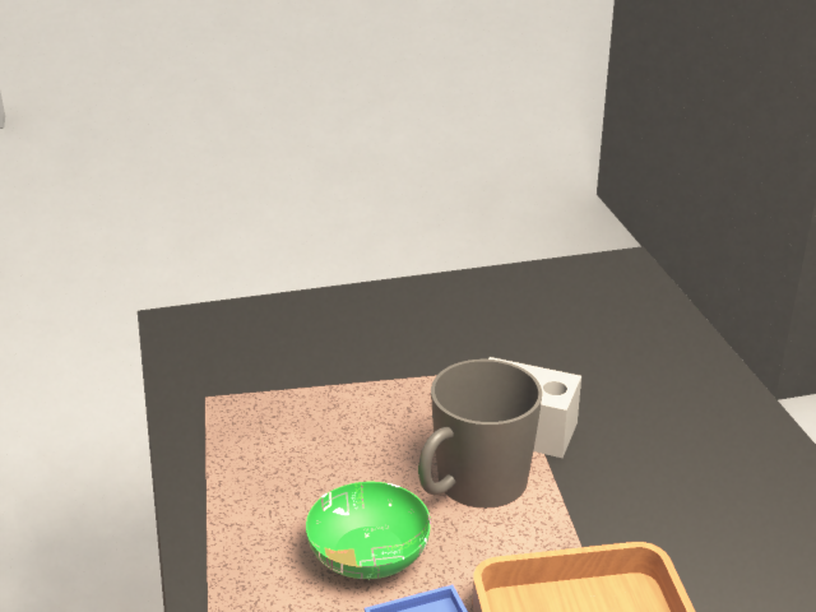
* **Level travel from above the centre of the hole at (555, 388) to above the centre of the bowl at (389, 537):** 8.6 in
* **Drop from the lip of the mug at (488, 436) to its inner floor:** 3.4 in
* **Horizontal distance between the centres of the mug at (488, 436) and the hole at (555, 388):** 3.4 in
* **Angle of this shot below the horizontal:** 32 deg
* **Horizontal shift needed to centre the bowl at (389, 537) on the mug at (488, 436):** 5.1 in
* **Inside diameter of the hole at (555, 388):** 0.8 in
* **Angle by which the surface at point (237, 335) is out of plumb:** 90 deg
